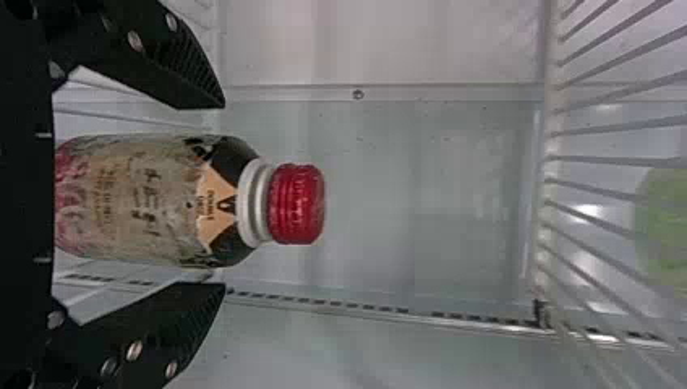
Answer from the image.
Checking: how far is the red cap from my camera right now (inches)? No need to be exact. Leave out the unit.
6
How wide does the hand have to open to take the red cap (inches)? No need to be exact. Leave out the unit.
1
